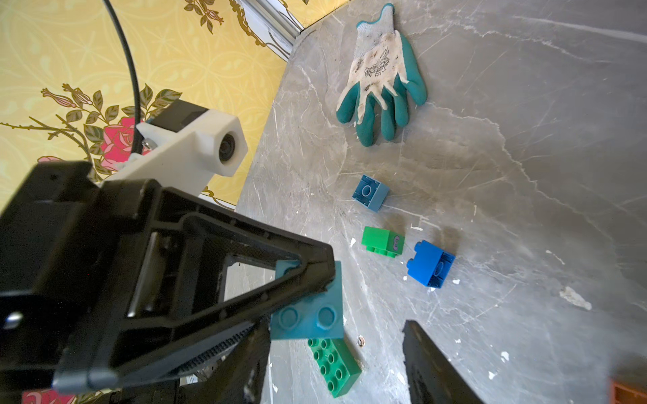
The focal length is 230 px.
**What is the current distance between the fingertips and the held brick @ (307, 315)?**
14mm

